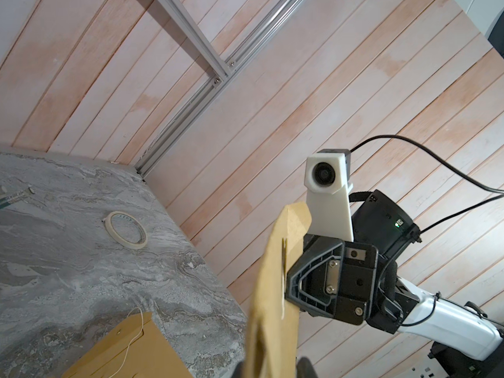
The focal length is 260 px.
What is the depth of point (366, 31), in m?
0.697
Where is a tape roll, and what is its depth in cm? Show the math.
Location: (136, 246)
Opposite edges: (110, 213), (142, 248)
Apparent size = √((142 − 110)² + (248 − 213)²) = 47 px
Physical size ≈ 9.5 cm
Distance from the camera = focal length × physical size ÷ apparent size = 260 × 9.5 ÷ 47 = 52.6 cm
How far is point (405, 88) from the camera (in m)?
0.700
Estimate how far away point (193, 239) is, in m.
0.829
